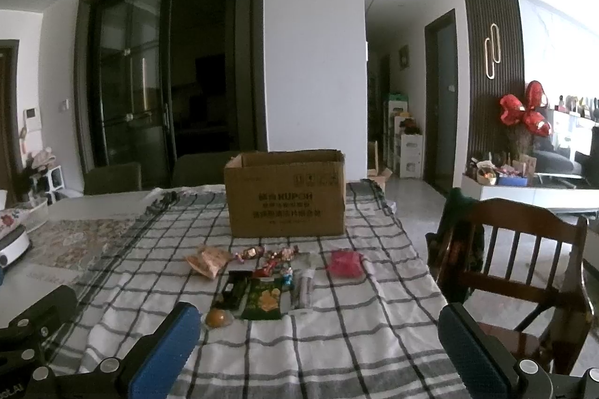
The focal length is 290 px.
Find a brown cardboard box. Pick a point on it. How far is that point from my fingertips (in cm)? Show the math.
Where the fingertips would meet: pixel (322, 297), depth ≈ 12.9 cm
Brown cardboard box: pixel (277, 192), depth ≈ 54.7 cm
Forward = object depth − fingertip depth = 54.7 − 12.9 = 41.8 cm
Right of the fingertips ≈ -8.2 cm
Down from the fingertips ≈ -8.5 cm
Distance = √(forward² + right² + down²) = √(41.8² + (-8.2)² + (-8.5)²) = 43.4 cm
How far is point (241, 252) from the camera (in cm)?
53.3
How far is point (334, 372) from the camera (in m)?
0.278
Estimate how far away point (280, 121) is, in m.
1.640
